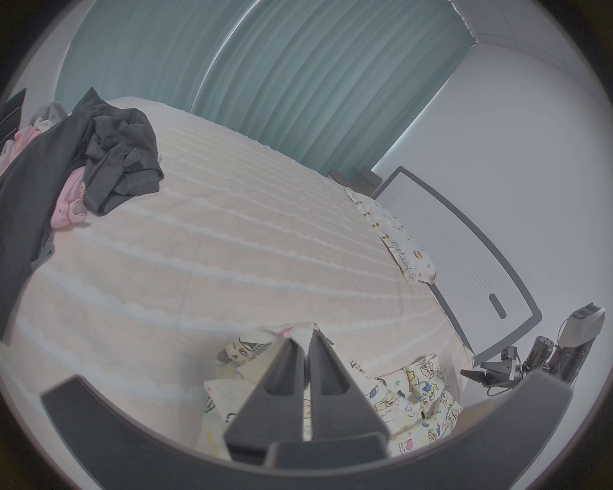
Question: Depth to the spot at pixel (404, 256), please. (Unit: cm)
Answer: I'd say 70.1cm.

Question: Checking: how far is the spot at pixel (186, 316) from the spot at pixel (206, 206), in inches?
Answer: Roughly 8.6in.

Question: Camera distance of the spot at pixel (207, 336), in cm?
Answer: 15.7cm, roughly.

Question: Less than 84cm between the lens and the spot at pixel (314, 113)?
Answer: nope

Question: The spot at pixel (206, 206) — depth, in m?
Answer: 0.295m or so.

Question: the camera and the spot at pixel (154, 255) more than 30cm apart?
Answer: nope

